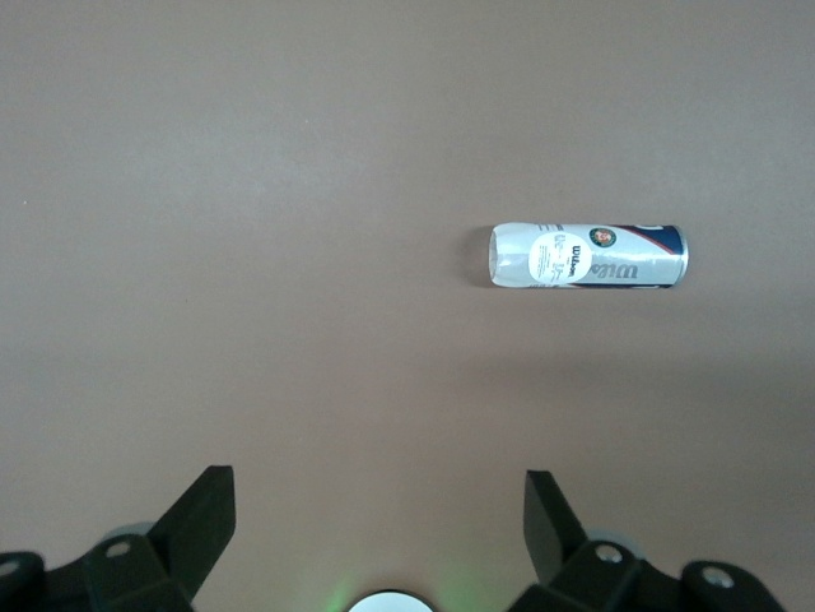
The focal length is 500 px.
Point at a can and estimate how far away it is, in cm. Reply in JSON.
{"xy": [578, 255], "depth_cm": 54.8}
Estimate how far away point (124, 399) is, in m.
0.657
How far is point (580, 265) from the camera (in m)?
0.551
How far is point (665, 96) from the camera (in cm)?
58.8
